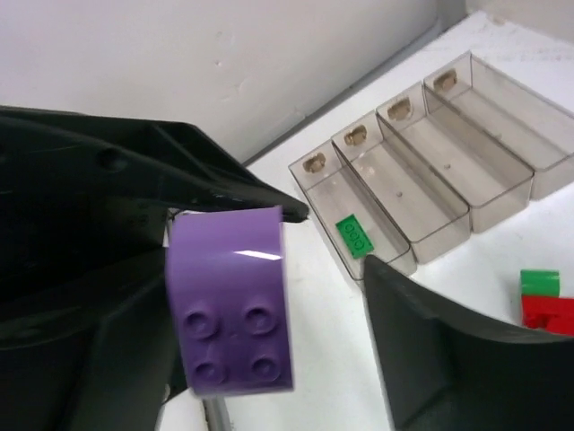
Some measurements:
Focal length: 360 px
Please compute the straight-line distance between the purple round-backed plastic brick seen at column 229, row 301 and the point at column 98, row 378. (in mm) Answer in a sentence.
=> The distance of the purple round-backed plastic brick seen at column 229, row 301 from the point at column 98, row 378 is about 35 mm.
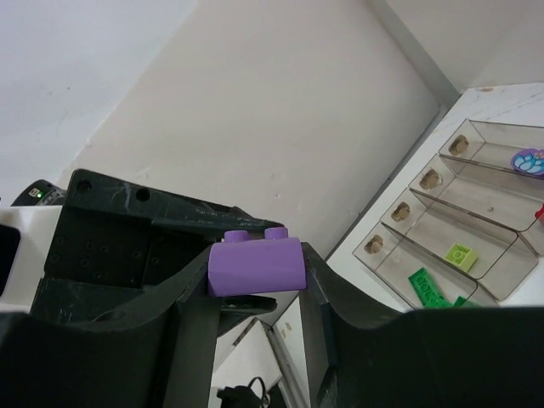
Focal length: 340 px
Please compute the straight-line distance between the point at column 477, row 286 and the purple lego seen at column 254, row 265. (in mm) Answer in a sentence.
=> The distance of the point at column 477, row 286 from the purple lego seen at column 254, row 265 is about 416 mm.
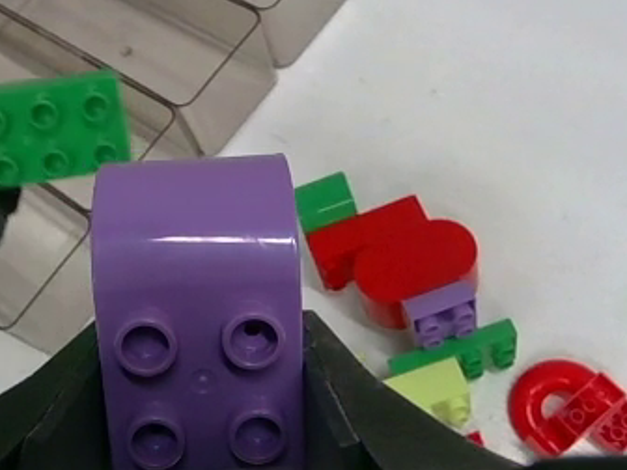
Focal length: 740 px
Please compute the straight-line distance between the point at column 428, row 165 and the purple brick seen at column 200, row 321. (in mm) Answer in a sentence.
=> The distance of the point at column 428, row 165 from the purple brick seen at column 200, row 321 is about 346 mm.
